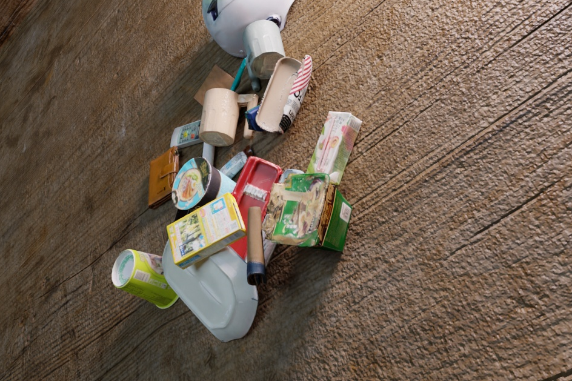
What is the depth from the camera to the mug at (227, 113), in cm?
121.1
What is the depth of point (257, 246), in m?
0.909
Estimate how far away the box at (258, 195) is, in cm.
102.3
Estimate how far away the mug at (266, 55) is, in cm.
121.0
